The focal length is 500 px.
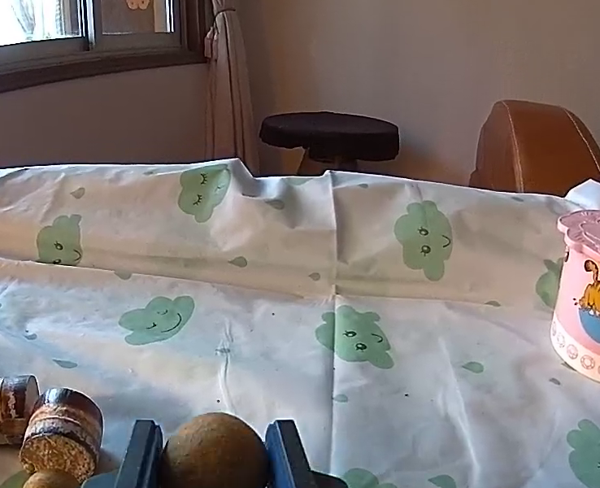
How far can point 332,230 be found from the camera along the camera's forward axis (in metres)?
0.36

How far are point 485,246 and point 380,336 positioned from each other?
12.4 centimetres

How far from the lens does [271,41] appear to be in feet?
7.99

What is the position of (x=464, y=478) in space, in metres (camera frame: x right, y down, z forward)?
(0.077, 0.099, 0.195)

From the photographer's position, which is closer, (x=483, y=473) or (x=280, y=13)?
(x=483, y=473)

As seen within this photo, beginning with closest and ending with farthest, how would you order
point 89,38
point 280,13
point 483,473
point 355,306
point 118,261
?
point 483,473 → point 355,306 → point 118,261 → point 89,38 → point 280,13

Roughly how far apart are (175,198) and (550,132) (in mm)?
1146

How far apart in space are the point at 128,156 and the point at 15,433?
1.83 meters

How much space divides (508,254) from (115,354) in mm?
287

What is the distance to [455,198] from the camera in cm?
38.5

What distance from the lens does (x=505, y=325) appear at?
318 mm

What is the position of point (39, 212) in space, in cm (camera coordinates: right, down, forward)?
(-21.6, -3.1, 37.9)

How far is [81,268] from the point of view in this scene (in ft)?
1.14

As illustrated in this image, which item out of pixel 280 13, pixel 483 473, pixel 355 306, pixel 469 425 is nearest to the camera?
pixel 483 473

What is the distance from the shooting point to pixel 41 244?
36.9 cm

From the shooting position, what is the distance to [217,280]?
0.36m

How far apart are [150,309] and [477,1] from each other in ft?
7.50

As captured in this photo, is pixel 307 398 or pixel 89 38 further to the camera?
pixel 89 38

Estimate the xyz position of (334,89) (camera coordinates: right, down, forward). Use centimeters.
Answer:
(19.1, -77.4, 242.2)

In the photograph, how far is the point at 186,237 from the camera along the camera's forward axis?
367mm

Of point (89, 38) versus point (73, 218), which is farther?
point (89, 38)

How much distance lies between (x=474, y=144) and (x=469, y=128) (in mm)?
76

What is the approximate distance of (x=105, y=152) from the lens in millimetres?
1747
